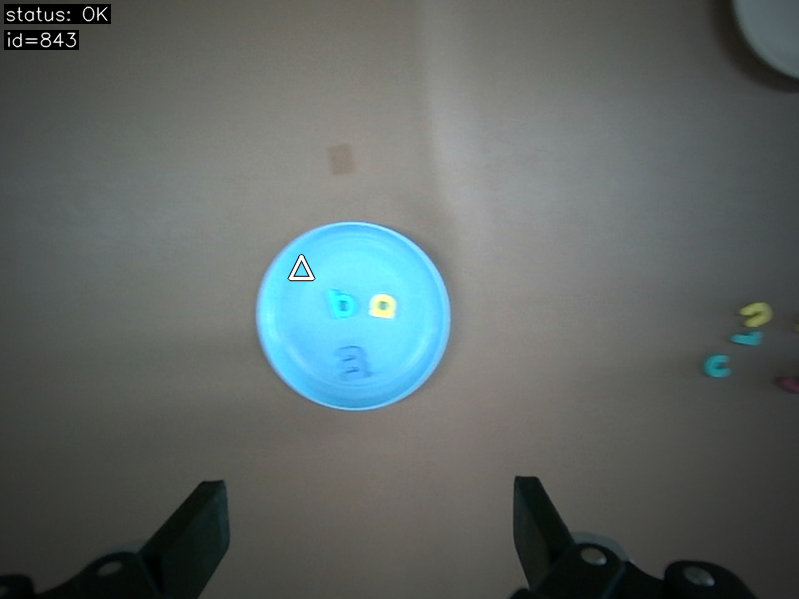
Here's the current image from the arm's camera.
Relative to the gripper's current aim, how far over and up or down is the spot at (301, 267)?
left: 97 mm, then up: 71 mm

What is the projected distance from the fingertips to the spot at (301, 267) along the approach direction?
approx. 352 mm

